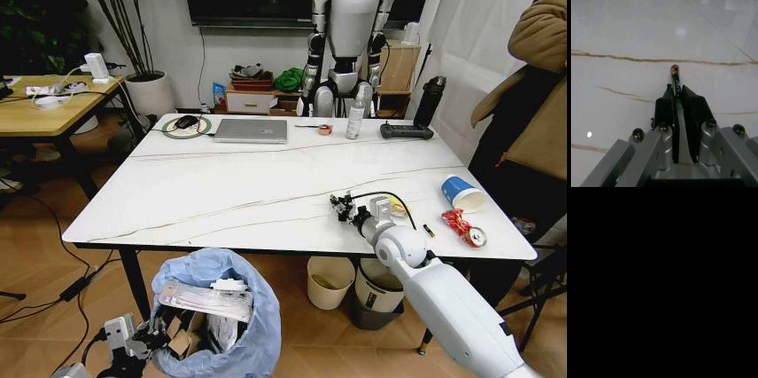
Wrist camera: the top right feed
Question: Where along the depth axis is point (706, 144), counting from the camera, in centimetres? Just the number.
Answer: 8.4

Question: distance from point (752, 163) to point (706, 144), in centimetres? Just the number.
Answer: 2.9

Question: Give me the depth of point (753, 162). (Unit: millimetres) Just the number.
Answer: 58

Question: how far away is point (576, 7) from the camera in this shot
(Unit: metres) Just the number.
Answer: 0.210

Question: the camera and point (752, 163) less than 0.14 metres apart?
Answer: yes

